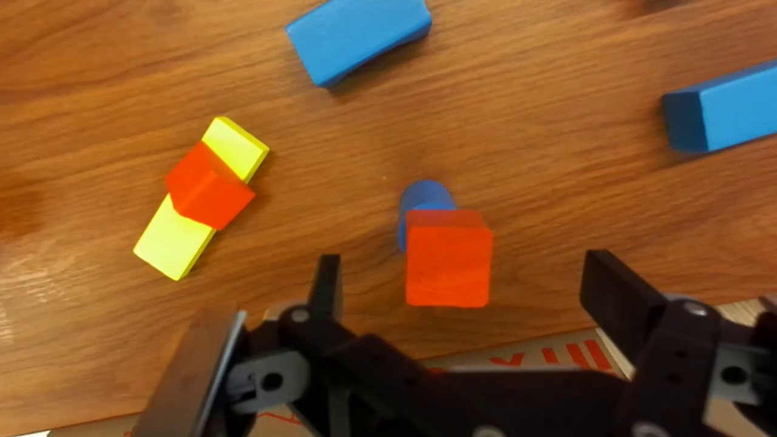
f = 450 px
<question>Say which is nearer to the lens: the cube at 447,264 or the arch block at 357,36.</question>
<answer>cube</answer>
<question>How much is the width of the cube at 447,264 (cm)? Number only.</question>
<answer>2.7</answer>
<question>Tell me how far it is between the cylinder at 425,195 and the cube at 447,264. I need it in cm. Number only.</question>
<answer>6.0</answer>
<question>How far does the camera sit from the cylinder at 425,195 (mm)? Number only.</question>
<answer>195</answer>
